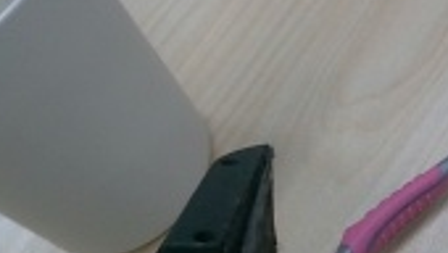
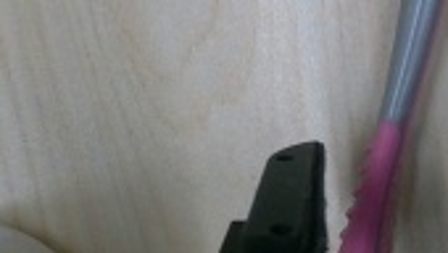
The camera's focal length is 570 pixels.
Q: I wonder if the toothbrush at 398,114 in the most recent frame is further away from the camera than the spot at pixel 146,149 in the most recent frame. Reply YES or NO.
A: NO
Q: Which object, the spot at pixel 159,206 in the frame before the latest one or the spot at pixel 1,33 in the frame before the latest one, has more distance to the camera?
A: That would be the spot at pixel 159,206 in the frame before the latest one.
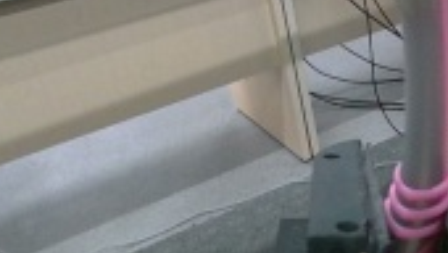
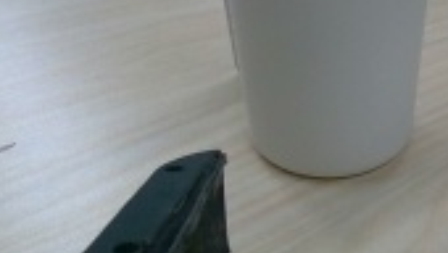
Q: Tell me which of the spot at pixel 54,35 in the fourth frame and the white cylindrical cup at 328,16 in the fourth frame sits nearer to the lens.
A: the white cylindrical cup at 328,16 in the fourth frame
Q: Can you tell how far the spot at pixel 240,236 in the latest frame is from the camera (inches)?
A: Depth: 8.0 inches.
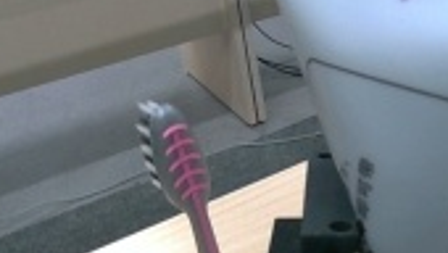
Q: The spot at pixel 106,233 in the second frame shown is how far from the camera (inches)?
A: The spot at pixel 106,233 in the second frame shown sits about 5.8 inches away.
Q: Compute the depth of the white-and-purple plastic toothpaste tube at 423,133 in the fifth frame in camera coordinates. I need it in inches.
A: The camera is 2.6 inches from the white-and-purple plastic toothpaste tube at 423,133 in the fifth frame.
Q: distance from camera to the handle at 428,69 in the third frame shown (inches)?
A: Estimated at 2.8 inches.
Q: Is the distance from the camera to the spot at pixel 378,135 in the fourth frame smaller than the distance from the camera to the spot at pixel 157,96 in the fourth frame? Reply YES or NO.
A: YES
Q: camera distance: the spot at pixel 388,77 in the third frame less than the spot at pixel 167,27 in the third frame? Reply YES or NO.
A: NO
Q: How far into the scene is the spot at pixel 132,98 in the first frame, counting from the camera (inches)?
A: Somewhere near 7.0 inches.
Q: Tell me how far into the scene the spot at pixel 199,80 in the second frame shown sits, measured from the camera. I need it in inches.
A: 5.2 inches.
